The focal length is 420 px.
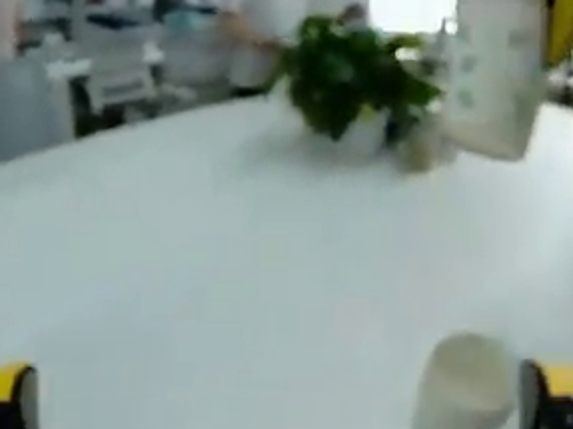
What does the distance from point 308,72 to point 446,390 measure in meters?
0.697

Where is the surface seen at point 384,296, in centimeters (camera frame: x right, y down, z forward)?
(11.7, 9.8, 49.5)

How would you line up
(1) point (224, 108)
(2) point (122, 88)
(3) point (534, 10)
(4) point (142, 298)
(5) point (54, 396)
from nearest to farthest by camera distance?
(3) point (534, 10) → (5) point (54, 396) → (4) point (142, 298) → (1) point (224, 108) → (2) point (122, 88)

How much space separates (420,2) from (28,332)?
20.204 ft

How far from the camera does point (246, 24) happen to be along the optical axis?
1564 millimetres

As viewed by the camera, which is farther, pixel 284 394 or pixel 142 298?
pixel 142 298

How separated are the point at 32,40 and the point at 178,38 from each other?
1774 mm

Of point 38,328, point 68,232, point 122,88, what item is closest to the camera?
point 38,328

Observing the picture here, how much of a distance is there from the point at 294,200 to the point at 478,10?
21.73 inches

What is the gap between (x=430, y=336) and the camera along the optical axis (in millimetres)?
431

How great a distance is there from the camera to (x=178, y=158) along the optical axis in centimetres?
91.9

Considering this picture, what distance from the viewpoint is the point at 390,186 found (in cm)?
78.8

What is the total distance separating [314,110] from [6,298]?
66.6 centimetres

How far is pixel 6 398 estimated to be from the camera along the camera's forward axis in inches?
3.14

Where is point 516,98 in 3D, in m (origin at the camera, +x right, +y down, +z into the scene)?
(0.119, -0.057, 0.191)

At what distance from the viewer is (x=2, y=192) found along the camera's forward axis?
29.30 inches

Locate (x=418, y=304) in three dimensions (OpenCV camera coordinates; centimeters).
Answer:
(15.6, 10.7, 48.0)

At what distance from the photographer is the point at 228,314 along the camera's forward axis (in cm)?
46.5

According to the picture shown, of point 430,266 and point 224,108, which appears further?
point 224,108

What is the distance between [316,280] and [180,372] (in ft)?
0.692

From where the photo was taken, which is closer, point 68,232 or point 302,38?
point 68,232

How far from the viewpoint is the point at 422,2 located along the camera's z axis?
5.244 meters

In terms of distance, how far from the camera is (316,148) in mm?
981
